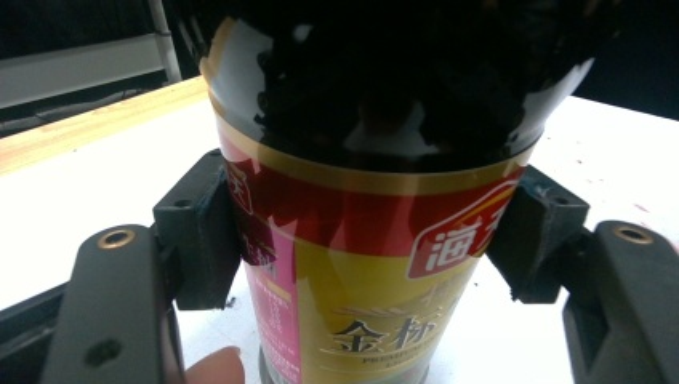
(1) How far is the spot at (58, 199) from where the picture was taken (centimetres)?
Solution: 24.1 cm
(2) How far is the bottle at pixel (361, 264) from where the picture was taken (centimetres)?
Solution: 6.9 cm
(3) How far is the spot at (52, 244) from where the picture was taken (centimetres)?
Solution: 20.6 cm
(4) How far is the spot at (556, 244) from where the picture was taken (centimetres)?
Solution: 8.0 cm
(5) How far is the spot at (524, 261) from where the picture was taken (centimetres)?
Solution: 8.5 cm
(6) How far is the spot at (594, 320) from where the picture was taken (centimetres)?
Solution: 7.0 cm
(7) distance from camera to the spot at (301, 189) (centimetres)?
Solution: 6.1 cm
